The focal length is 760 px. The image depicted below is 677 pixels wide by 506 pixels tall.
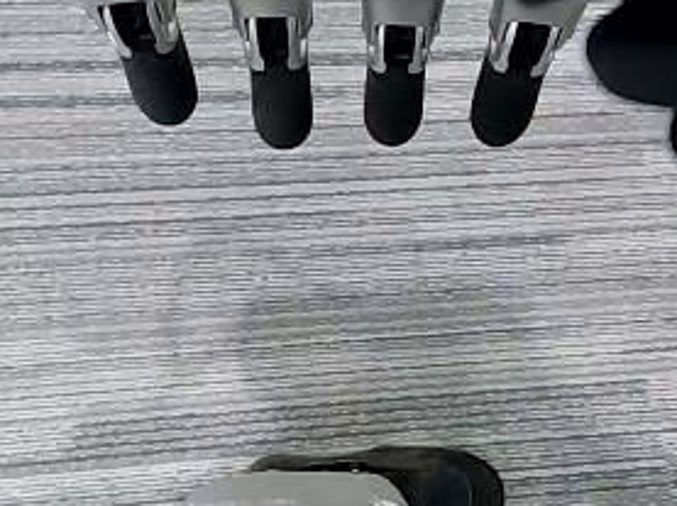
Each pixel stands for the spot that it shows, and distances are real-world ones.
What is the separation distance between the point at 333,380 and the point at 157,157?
21.0cm

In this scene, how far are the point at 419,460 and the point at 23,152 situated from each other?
36.0 centimetres

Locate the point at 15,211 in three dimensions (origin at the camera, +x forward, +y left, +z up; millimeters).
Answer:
(548, 232, 29)

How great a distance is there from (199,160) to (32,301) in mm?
156

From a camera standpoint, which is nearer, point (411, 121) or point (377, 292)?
point (411, 121)

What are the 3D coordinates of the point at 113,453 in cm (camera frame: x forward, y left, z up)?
(51.2, 15.3, -13.6)

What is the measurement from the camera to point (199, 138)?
0.576m

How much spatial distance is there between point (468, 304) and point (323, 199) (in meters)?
0.132

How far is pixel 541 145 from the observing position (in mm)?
597

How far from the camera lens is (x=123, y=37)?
15.2 centimetres

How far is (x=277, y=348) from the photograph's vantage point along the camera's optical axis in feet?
1.773

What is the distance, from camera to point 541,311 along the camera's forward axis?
0.564 m

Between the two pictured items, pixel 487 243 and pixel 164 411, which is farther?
pixel 487 243

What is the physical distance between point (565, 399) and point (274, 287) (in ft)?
0.737

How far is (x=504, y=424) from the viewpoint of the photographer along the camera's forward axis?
21.30 inches

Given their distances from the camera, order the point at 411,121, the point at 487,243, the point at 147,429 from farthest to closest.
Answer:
the point at 487,243 > the point at 147,429 > the point at 411,121

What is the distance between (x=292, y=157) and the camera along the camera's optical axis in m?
0.579

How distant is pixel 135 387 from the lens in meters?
0.524

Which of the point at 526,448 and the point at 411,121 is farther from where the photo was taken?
the point at 526,448

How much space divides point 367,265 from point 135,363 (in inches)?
7.07

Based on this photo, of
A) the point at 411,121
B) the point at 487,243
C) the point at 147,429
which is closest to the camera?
the point at 411,121

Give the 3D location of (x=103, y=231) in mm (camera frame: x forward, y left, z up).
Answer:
(550, 170, 15)

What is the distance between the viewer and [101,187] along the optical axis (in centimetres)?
55.8
